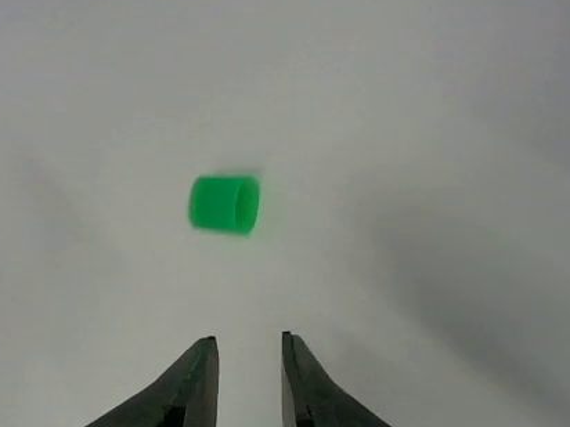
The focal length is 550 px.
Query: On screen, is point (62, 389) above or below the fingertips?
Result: Point (62, 389) appears below the fingertips in the picture.
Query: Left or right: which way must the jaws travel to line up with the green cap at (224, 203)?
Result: That's left.
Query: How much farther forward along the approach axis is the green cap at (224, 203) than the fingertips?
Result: The green cap at (224, 203) is 4 in ahead.
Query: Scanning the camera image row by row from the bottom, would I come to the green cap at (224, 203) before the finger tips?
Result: No.
